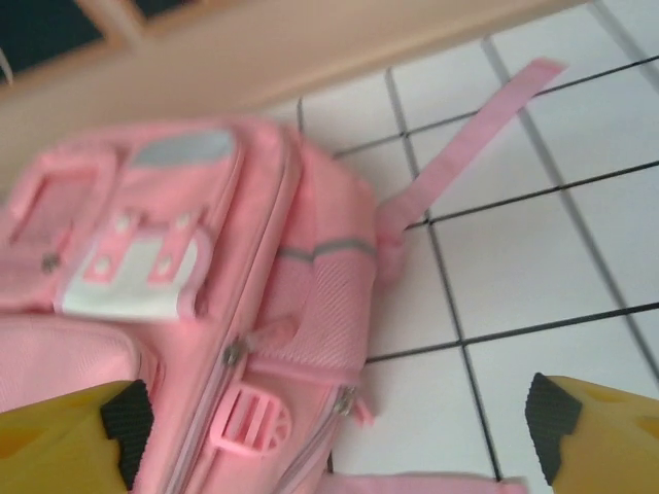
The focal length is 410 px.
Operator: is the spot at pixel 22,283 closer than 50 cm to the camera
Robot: yep
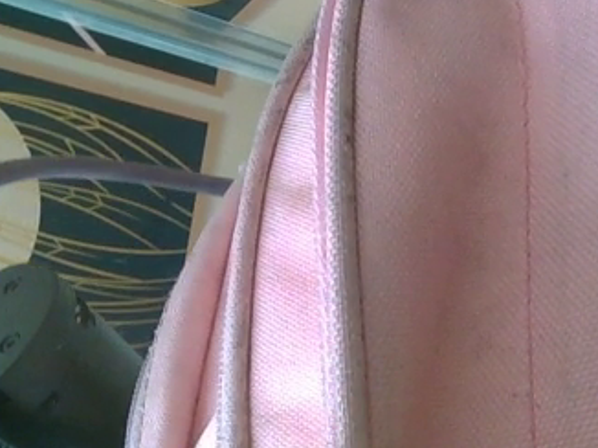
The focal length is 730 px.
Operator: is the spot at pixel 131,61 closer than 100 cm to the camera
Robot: yep
